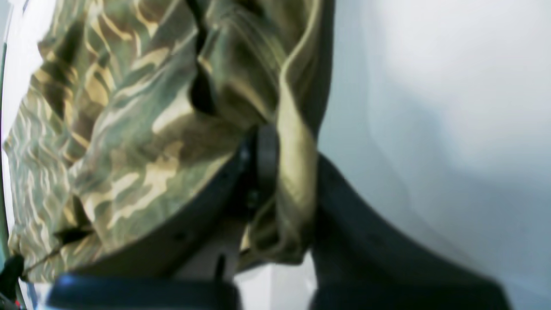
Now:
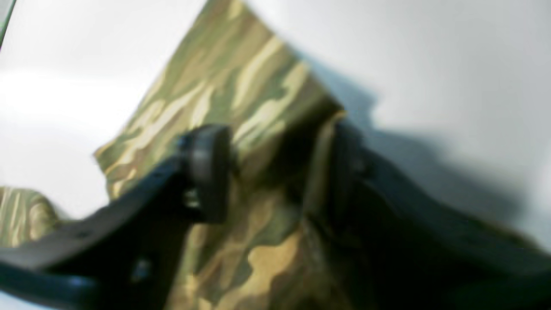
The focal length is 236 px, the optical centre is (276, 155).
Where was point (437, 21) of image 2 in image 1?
out of view
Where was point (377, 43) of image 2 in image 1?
out of view
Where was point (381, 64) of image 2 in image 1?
out of view
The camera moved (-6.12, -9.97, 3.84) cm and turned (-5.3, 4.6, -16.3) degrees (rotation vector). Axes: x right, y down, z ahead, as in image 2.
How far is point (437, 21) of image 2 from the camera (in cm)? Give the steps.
In image 1: out of view, so can't triangulate
Depth ≈ 9.9 cm
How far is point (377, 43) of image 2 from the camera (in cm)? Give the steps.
In image 1: out of view, so can't triangulate
Depth ≈ 11.1 cm
